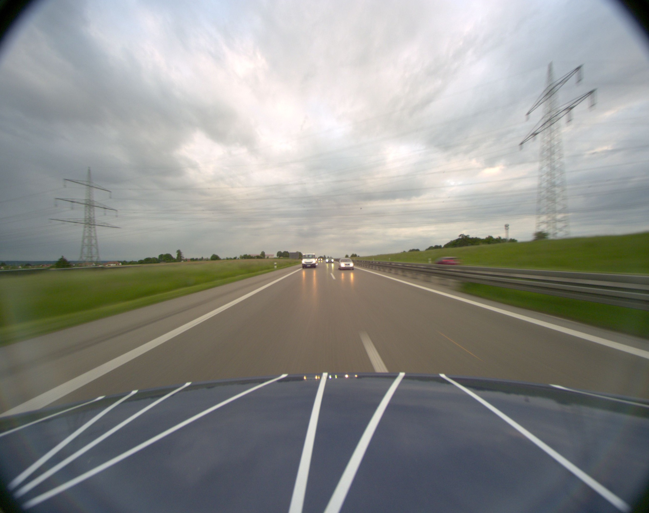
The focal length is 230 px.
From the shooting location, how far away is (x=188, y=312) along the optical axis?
7303 millimetres

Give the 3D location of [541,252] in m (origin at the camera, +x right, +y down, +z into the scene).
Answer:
(27.57, -0.79, 29.07)

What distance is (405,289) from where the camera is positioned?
11.1 m

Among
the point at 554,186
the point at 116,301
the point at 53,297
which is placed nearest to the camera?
the point at 53,297

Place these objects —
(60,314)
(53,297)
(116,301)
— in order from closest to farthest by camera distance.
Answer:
(60,314) → (53,297) → (116,301)

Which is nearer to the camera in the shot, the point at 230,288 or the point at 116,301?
the point at 116,301

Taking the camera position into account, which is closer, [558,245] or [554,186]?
[558,245]

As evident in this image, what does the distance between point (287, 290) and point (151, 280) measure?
856 centimetres

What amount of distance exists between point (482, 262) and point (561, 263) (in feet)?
31.3

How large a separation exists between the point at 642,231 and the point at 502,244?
730 inches

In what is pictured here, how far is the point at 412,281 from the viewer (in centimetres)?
1448

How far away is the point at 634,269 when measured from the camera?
17.4m

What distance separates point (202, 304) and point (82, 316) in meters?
3.30

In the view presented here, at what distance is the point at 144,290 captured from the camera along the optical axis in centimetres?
1053

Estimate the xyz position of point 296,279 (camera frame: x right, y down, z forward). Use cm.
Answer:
(-226, 153, 1731)

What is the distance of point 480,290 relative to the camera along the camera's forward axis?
9151 millimetres

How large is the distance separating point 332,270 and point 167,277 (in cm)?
1509

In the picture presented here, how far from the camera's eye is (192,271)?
60.3ft

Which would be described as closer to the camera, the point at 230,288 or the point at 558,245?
the point at 230,288

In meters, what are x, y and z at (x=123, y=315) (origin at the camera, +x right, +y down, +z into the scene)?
(-6.38, 1.77, 7.18)

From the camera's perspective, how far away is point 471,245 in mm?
54951

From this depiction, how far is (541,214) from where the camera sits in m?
55.1

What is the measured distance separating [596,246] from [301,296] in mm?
34589
